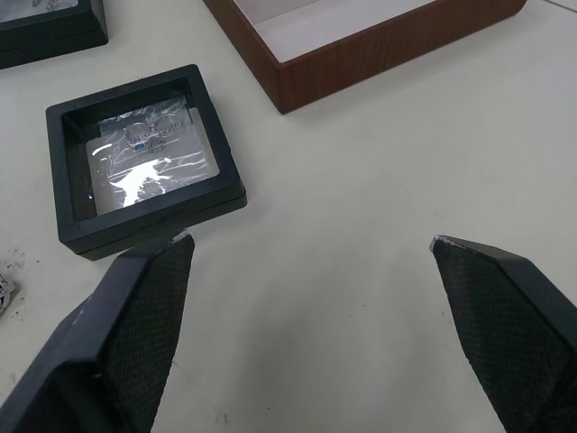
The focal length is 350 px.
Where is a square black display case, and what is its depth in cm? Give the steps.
Position in the image: (95, 234)
Edges: (54, 189), (224, 133)
Size in pixels = sqrt((224 - 54)**2 + (189 - 133)**2) = 179 px
Real size ~ 6.9 cm
Depth = focal length * real size / size in pixels = 350 * 6.9 / 179 = 13.5 cm
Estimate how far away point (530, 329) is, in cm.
6.4
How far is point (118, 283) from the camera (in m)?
0.067
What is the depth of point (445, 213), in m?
0.139
